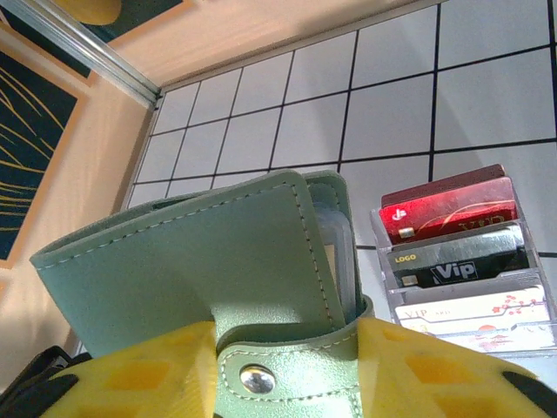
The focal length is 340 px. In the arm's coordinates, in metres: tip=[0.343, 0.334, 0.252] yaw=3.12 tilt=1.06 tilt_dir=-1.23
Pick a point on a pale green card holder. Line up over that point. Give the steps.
Pale green card holder: pixel (192, 261)
Where the gripper would land: (285, 339)
Gap right in the image ~ -0.003 m
Gap up in the image ~ 0.013 m
Image right, in the arm's axes = (cos(yaw), sin(yaw)) = (cos(3.12), sin(3.12)) = (-1.000, 0.022)
Image up, in the arm's axes = (-sin(yaw), cos(yaw)) = (-0.022, -1.000)
Move = gap right * image right + gap up * image up = -0.003 * (-1.000, 0.022) + 0.013 * (-0.022, -1.000) = (0.003, -0.013) m
New position = tip + move = (0.343, 0.334) + (0.003, -0.013) = (0.346, 0.321) m
Length of the move = sqrt(0.003**2 + (-0.013)**2) = 0.013 m
Lined up before the move (within 0.02 m)? 0.013 < 0.02, so yes
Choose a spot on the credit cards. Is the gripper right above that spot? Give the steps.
Credit cards: pixel (452, 261)
Where the gripper would land: (285, 339)
Gap right in the image ~ 0.029 m
Gap up in the image ~ 0.073 m
Image right, in the arm's axes = (cos(yaw), sin(yaw)) = (cos(3.12), sin(3.12)) = (-1.000, 0.022)
Image up, in the arm's axes = (-sin(yaw), cos(yaw)) = (-0.022, -1.000)
Move = gap right * image right + gap up * image up = 0.029 * (-1.000, 0.022) + 0.073 * (-0.022, -1.000) = (-0.031, -0.072) m
New position = tip + move = (0.343, 0.334) + (-0.031, -0.072) = (0.312, 0.262) m
Length of the move = sqrt((-0.031)**2 + (-0.072)**2) = 0.078 m
Lined up (within 0.02 m)? 0.078 >= 0.02, so no
